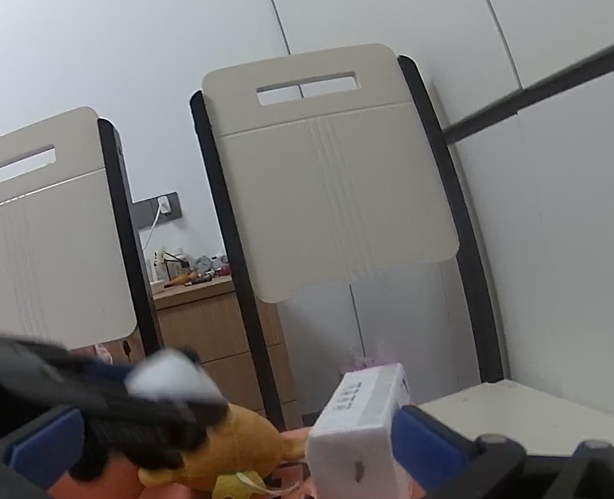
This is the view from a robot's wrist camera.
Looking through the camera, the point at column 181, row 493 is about 39.7 cm away.
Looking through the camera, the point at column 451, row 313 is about 83.4 cm away.
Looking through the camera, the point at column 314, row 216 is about 62.0 cm away.
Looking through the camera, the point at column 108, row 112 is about 142.9 cm away.
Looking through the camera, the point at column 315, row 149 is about 63.4 cm away.
